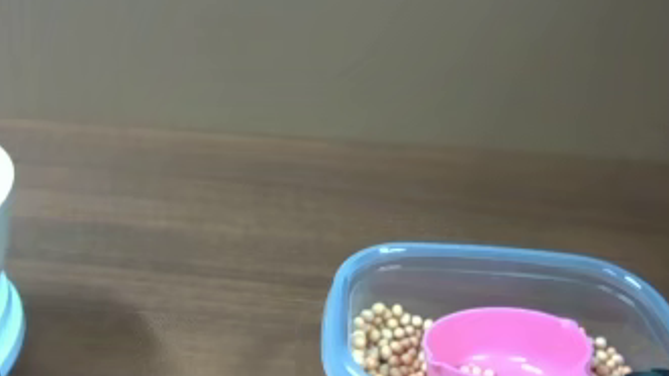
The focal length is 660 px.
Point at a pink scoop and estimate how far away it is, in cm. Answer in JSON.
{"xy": [518, 342], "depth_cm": 32.0}
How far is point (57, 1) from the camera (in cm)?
59.1
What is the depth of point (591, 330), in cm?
33.5
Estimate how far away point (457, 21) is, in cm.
58.2
